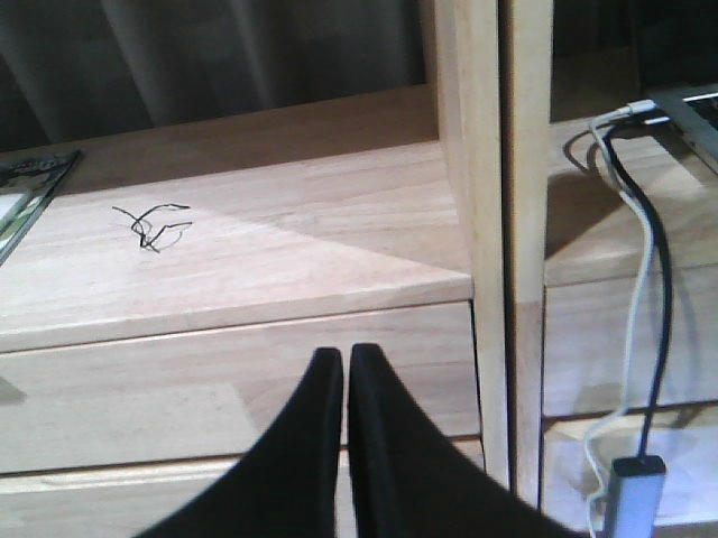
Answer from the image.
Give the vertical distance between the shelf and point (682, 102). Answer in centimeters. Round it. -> 2 cm.
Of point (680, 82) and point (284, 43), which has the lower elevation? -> Point (680, 82).
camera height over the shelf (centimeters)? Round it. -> 21 cm.
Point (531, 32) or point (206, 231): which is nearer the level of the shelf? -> Point (206, 231).
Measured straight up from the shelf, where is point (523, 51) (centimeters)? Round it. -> 13 cm.
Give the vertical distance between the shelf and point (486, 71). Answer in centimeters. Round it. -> 12 cm.
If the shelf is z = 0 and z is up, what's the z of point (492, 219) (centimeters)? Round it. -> 4 cm.
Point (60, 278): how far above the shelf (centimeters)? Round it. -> 0 cm.
